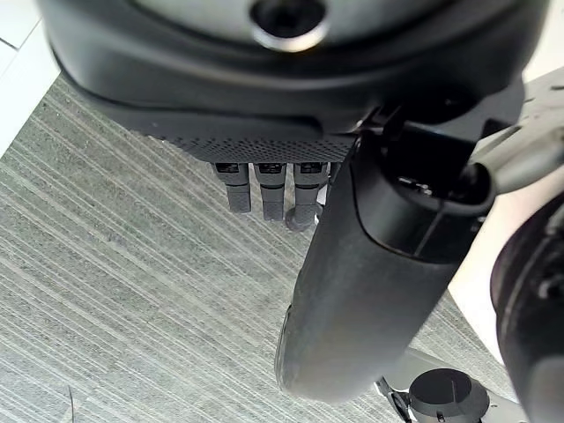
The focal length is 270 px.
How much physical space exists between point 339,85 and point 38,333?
2.494 ft

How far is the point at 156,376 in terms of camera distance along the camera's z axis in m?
0.571

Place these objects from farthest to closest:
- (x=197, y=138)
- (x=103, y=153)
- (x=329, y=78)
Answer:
(x=103, y=153) > (x=197, y=138) > (x=329, y=78)

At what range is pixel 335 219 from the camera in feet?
0.216

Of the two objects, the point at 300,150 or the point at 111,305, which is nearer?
the point at 300,150

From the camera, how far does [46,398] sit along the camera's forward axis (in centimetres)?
54.7

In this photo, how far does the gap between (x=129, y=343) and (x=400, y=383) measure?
1.732ft

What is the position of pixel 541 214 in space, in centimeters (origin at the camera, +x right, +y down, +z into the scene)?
(8.5, -0.2, 9.1)

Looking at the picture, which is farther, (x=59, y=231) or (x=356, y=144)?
(x=59, y=231)

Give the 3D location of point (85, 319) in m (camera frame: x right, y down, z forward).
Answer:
(-0.426, 0.203, 0.541)

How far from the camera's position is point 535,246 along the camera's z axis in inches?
3.48

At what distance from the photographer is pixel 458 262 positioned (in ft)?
0.197

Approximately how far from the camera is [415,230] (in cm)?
5.6

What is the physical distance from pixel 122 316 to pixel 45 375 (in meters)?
0.204

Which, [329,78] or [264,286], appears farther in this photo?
[264,286]

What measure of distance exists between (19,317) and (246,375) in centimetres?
47.5

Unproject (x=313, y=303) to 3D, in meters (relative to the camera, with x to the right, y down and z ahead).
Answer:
(0.005, 0.024, 0.076)

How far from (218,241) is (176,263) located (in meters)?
0.096

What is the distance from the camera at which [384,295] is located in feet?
0.217

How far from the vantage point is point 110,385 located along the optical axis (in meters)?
0.562

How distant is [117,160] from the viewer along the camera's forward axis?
19.95 inches

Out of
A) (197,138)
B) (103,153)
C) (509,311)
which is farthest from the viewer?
(103,153)
